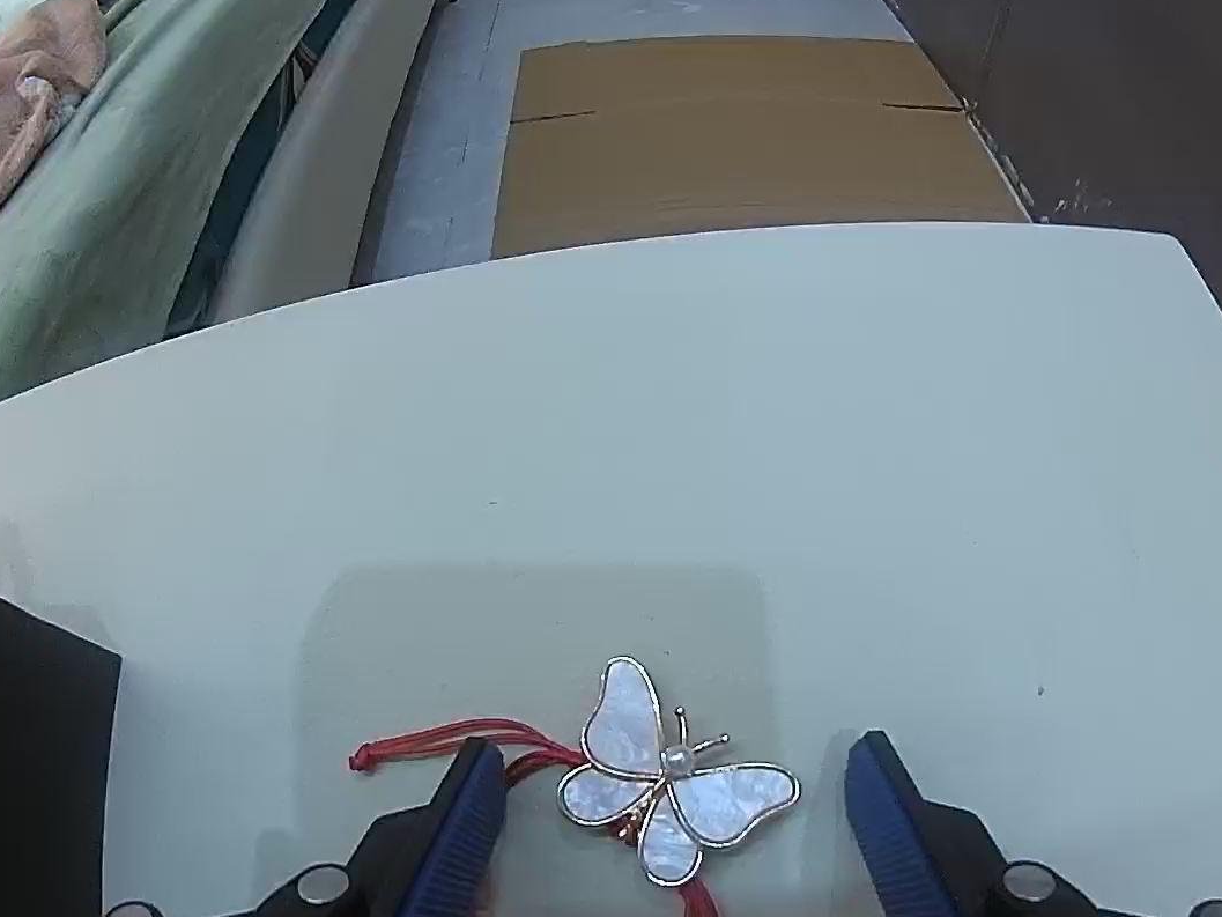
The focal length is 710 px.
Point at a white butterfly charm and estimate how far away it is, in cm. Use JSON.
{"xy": [682, 806], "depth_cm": 12.0}
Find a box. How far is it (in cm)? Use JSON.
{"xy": [669, 132], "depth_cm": 84.5}
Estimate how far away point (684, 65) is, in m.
0.92
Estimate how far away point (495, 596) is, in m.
0.14
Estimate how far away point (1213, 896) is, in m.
0.11
